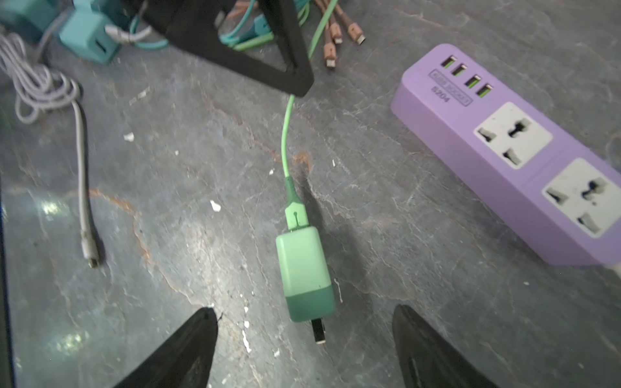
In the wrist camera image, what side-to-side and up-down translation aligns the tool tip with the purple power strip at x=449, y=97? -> Along its own axes, the gripper should go toward the purple power strip by 0.104 m to the right and 0.075 m up.
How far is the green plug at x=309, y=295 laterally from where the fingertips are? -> The left-right offset of the green plug with respect to the end effector is 0.004 m to the right.
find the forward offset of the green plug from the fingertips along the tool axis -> The fingertips would draw even with the green plug after a forward move of 0.020 m.
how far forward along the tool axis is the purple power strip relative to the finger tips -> In the pointing direction, the distance still to close between the jaws and the purple power strip is 0.100 m.
